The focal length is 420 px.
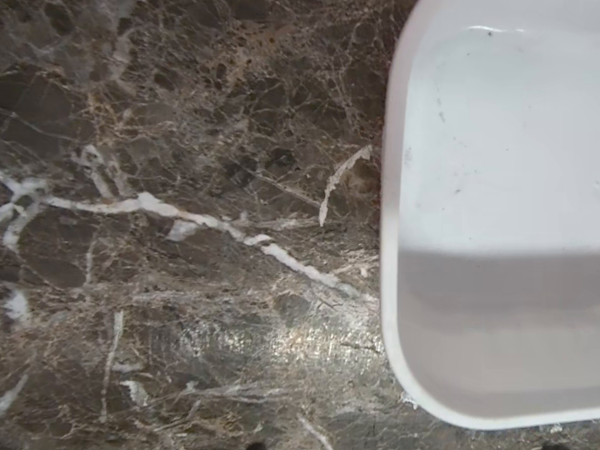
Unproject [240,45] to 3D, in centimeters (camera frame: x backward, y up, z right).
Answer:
(-18.2, 6.7, -2.1)

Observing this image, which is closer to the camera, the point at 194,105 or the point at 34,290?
the point at 194,105

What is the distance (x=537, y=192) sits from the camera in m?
0.186

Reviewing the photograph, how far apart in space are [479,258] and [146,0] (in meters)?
0.172

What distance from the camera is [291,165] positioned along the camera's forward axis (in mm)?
192

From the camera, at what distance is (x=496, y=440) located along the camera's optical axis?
225 millimetres

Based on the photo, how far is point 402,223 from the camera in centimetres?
19.3

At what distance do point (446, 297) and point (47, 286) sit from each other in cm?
17.4

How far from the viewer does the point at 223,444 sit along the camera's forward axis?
0.750 feet

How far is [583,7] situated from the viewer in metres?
0.156

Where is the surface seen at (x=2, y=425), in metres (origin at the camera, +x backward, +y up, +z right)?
(-0.228, -0.084, -0.127)

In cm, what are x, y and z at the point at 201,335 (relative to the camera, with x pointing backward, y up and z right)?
(-21.4, -4.8, -4.2)

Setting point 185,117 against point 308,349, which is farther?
point 308,349

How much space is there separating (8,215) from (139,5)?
94 millimetres

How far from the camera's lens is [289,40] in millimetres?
180

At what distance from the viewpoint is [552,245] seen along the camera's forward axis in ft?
0.629

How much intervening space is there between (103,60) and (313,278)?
0.115 metres

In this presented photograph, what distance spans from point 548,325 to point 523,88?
11.6cm

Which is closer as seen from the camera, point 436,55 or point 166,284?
point 436,55

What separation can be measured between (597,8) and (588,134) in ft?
0.171

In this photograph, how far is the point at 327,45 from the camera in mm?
179
